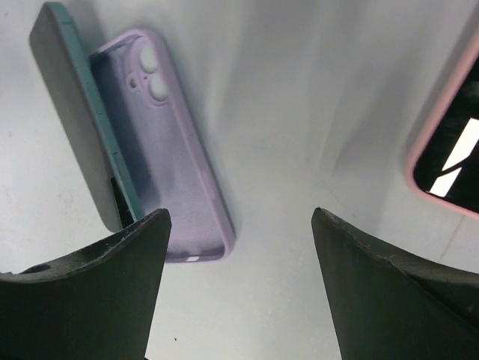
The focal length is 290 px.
Input: Relative to the gripper, is the phone case at (x=174, y=179) on the right or the left in this photo?
Output: left
Input: Toward the pink-cased phone at (x=443, y=160): must the phone case at (x=174, y=179) shift left or right in the frame?
Output: right
Input: Would a 100 millimetres advance of the gripper push its fingertips past the spot where they're even with the phone case at (x=174, y=179)? (Y/N)
Output: Y.
Input: To be at the phone case at (x=174, y=179), must the pink-cased phone at (x=443, y=160) go farther from the camera or closer to it?
Output: farther
